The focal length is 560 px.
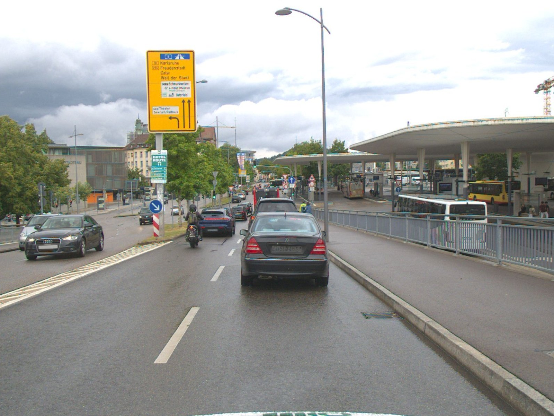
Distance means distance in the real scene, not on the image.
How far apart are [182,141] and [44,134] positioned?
33.7 metres

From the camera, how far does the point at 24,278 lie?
1285 centimetres

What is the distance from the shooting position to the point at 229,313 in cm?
789

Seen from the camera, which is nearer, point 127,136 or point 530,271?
point 530,271

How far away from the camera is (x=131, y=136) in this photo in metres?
26.3

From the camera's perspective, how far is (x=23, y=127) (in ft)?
202

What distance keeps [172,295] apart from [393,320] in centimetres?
392

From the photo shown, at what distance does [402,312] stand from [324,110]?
1429cm

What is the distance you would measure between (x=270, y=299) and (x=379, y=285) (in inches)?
78.0

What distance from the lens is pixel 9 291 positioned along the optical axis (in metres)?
10.7

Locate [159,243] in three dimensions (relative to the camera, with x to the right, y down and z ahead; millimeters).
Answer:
(-4890, 1428, 23344)

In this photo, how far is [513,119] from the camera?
3371cm

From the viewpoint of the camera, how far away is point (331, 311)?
8.11m

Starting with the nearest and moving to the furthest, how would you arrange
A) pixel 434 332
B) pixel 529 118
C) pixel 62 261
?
pixel 434 332 < pixel 62 261 < pixel 529 118

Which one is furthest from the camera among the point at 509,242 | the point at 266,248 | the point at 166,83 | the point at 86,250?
the point at 166,83

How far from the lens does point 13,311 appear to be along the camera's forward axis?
26.8ft

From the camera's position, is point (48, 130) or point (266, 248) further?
point (48, 130)

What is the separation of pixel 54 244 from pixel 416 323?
15.1m

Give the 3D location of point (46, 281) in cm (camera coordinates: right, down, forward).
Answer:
(-500, 152, 1216)

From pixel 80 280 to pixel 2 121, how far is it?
4931cm

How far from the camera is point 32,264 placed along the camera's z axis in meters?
17.2

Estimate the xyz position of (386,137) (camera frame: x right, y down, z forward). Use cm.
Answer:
(894, -544, 4540)

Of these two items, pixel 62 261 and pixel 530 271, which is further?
pixel 62 261
